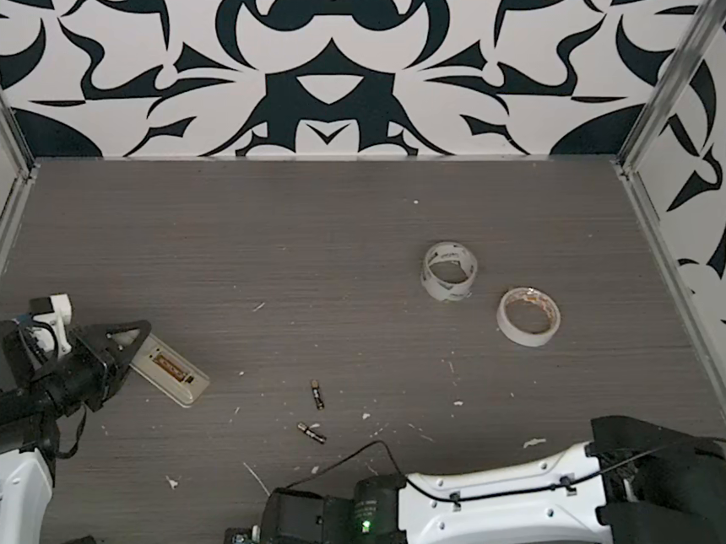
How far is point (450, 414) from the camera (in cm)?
91.6
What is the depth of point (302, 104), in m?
1.179
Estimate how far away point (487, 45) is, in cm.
108.4
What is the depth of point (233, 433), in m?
0.898
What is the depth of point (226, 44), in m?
1.085
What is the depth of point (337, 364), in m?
0.966
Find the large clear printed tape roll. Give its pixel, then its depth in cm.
(449, 270), 107.0 cm
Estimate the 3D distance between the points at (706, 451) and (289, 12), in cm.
82.5
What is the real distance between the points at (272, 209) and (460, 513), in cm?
76.9
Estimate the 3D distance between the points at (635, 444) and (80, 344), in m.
0.556
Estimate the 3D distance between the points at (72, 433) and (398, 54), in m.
0.775
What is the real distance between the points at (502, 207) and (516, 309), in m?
0.257
